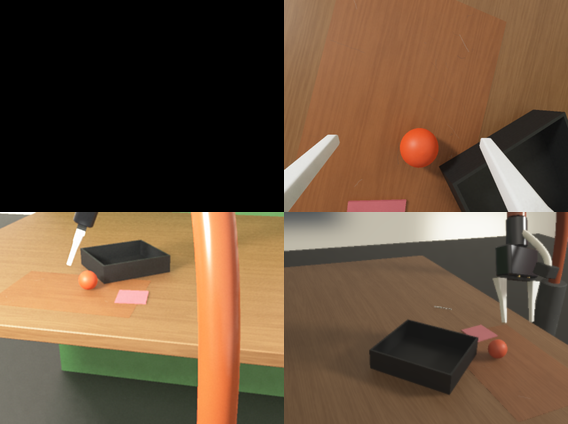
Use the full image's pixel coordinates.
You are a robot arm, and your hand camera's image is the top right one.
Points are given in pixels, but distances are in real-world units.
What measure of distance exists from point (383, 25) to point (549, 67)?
0.806 feet

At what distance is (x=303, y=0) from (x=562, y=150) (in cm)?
36.3

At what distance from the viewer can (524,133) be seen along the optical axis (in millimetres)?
196

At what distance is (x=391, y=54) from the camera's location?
193mm

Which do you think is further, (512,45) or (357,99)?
(512,45)

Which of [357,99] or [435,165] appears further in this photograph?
[435,165]

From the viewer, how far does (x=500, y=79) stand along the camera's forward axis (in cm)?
22.9

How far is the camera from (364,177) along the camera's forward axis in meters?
0.192

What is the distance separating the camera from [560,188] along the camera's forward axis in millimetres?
260

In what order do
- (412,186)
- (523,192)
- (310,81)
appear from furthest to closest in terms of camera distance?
(412,186)
(310,81)
(523,192)

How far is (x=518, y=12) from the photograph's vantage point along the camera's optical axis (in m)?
0.231

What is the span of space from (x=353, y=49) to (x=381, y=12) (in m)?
0.054

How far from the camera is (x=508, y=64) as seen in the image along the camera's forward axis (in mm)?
231

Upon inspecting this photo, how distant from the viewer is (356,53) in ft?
0.604

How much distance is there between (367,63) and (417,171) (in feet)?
0.474

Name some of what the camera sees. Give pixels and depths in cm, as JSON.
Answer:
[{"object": "tray", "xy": [527, 157], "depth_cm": 24.2}, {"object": "ball", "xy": [418, 147], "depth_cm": 16.3}]

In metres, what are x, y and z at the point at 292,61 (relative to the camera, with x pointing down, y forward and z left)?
(-0.046, 0.170, 0.138)

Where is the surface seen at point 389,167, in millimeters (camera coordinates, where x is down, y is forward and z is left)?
(75, 198, 44)
